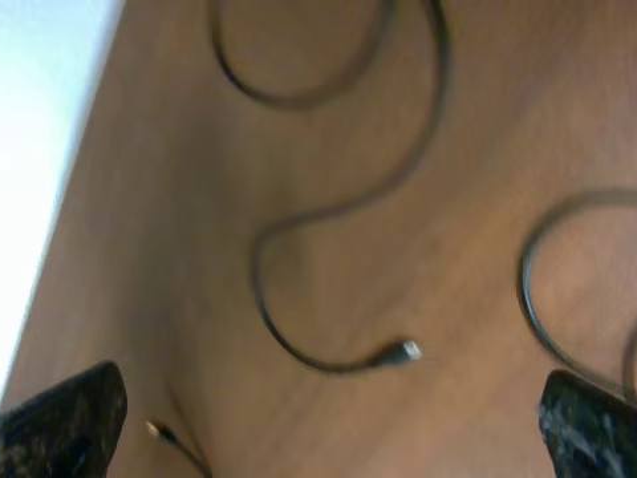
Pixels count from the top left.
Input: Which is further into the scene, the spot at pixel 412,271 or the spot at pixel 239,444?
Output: The spot at pixel 239,444, it's more distant.
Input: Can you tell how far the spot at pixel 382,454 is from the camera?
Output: It's about 38.1 cm away.
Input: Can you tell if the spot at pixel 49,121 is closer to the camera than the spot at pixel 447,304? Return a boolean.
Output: False
